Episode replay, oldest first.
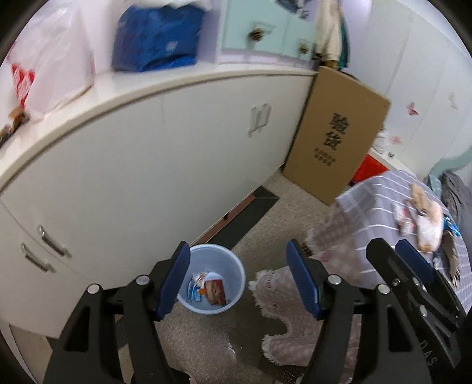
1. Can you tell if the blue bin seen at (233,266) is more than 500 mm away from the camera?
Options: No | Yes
Yes
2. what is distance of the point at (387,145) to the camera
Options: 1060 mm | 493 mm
1060 mm
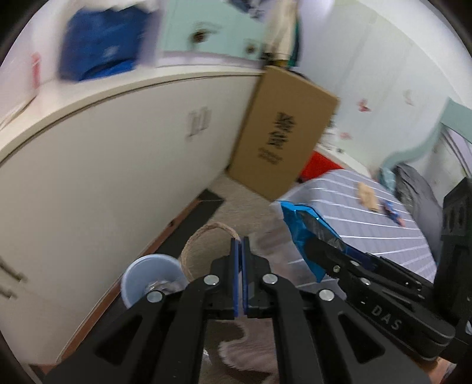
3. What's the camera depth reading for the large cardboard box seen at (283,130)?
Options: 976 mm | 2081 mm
976 mm
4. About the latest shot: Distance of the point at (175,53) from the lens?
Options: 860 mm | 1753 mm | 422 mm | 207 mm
422 mm
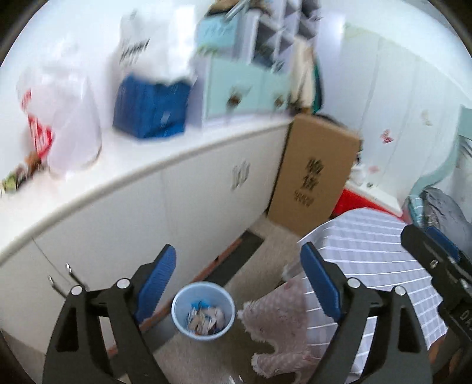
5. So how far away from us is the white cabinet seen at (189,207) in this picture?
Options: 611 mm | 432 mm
611 mm
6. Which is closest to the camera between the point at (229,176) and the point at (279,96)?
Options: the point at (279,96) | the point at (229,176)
the point at (229,176)
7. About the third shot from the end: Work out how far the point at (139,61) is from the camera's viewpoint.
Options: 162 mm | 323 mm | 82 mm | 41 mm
323 mm
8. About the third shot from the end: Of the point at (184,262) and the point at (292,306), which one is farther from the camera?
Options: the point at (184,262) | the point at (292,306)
the point at (292,306)
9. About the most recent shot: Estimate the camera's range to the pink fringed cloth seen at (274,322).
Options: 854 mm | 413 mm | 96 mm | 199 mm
413 mm
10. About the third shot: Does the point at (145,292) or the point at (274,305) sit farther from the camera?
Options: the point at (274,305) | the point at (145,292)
the point at (274,305)
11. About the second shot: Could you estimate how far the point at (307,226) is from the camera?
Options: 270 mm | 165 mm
165 mm
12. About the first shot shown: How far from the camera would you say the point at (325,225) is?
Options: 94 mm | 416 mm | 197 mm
416 mm
